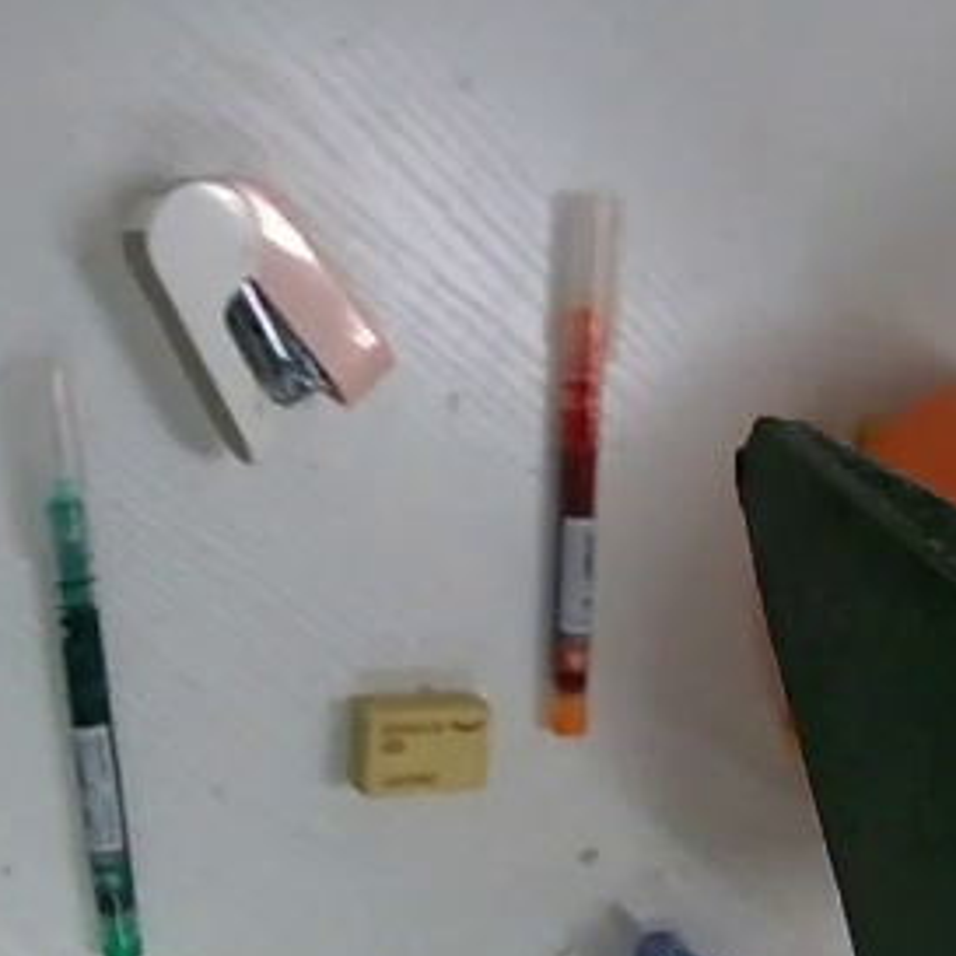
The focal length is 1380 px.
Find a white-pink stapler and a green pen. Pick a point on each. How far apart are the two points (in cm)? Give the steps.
White-pink stapler: at (271, 327), depth ≈ 30.2 cm
Green pen: at (68, 509), depth ≈ 30.5 cm
Gap across the image ≈ 6.1 cm
Depth gap = 30.5 - 30.2 = 0.3 cm
Distance = sqrt(gap across the image^2 + depth gap^2) = sqrt(6.1^2 + 0.3^2) = 6.1 cm
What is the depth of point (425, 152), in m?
0.34
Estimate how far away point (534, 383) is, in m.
0.35
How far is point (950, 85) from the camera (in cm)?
39.7
